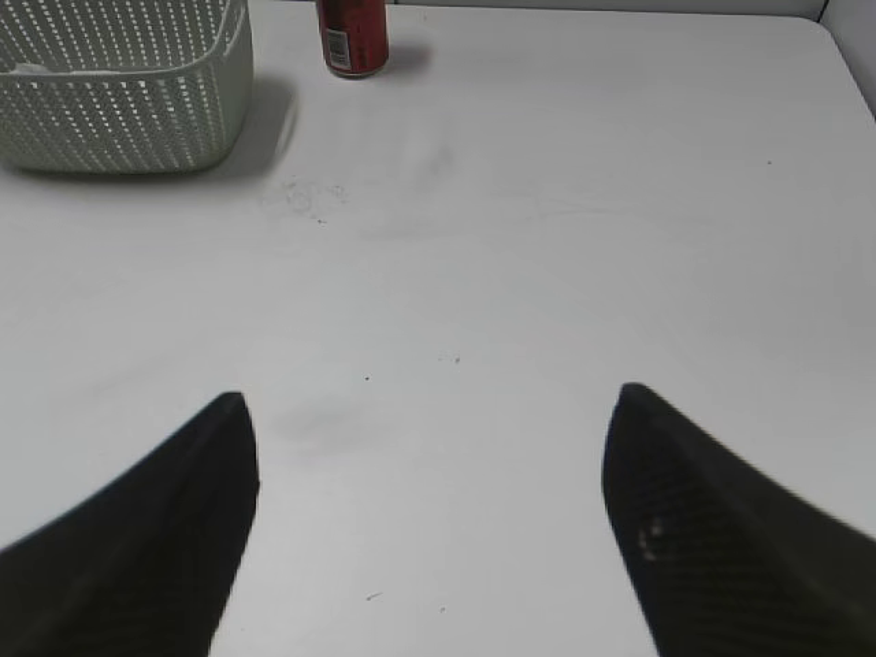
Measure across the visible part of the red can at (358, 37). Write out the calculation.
Real size ≈ 5.2 cm
Edges: (322, 40), (386, 35)
Size in the image = sqrt((386 - 322)^2 + (40 - 35)^2) = 64 px
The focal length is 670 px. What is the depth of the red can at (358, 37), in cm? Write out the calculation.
Distance = focal length * real size / size in the image = 670 * 5.2 / 64 = 54.4 cm
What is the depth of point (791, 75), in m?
0.567
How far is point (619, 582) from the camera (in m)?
0.305
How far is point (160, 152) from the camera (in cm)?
45.9
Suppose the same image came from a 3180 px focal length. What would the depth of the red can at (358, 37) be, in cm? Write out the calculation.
Distance = focal length * real size / size in the image = 3180 * 5.2 / 64 = 258.4 cm
